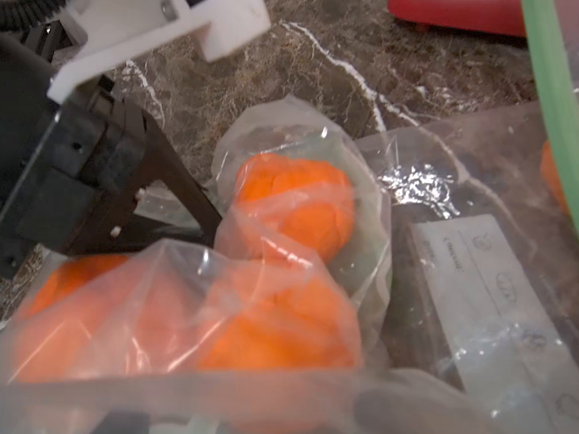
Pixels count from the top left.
Question: In this image, is the grey strip at (491, 305) less than 7.9 cm from the tips of the fingers?
Answer: no

